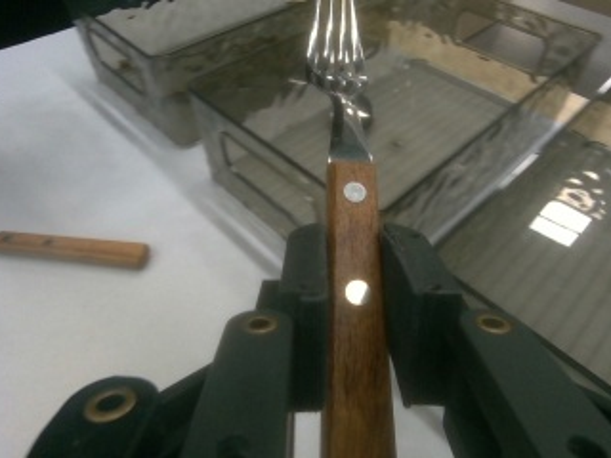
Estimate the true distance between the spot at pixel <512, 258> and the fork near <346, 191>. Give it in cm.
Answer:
Straight line: 20 centimeters.
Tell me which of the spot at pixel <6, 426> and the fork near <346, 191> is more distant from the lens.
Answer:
The spot at pixel <6, 426>.
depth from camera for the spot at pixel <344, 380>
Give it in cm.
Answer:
The camera is 8 centimeters from the spot at pixel <344, 380>.
